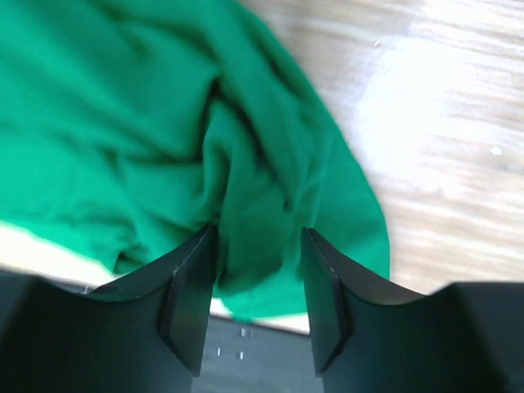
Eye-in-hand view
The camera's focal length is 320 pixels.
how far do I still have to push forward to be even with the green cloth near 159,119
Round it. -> Around 4 centimeters to go.
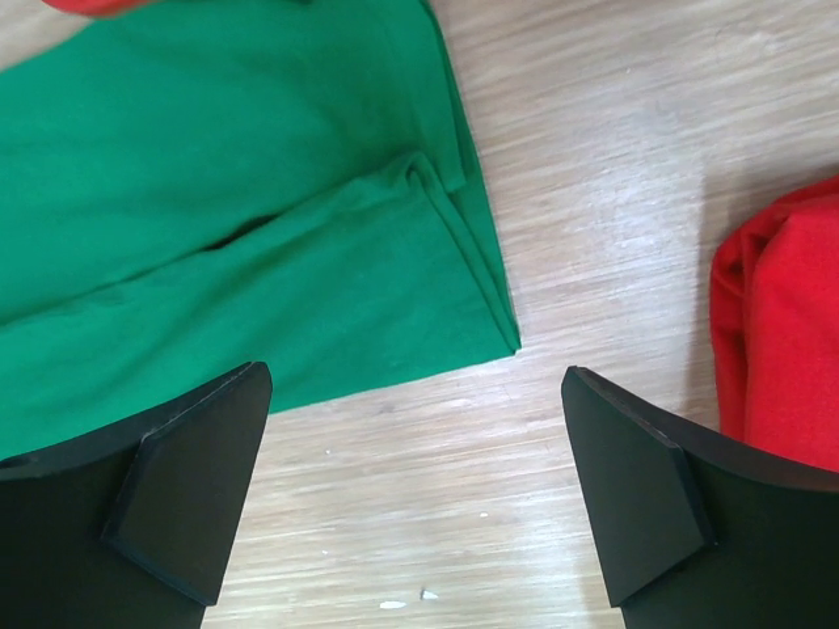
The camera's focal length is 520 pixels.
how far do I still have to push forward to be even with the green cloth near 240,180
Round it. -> Around 13 centimeters to go.
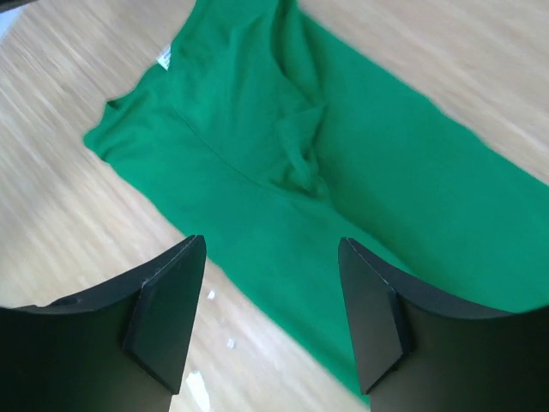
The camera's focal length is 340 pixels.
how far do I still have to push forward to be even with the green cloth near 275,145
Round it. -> Around 14 centimeters to go.
